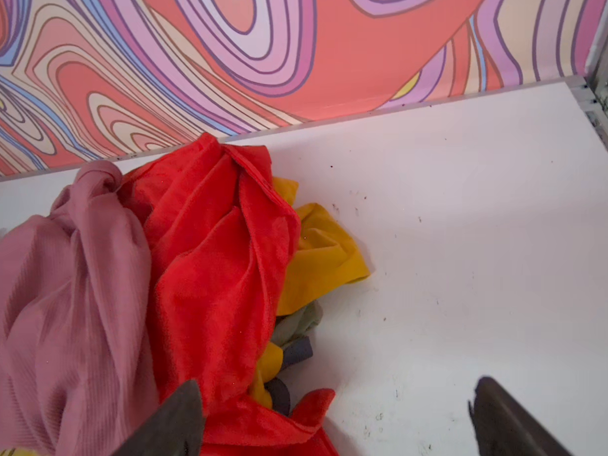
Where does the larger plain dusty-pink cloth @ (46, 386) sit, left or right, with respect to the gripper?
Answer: left
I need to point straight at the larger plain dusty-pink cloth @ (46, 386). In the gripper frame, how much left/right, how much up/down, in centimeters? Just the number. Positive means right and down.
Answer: -14.9, 7.1
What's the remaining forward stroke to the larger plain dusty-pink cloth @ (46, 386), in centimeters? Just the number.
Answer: 5.6
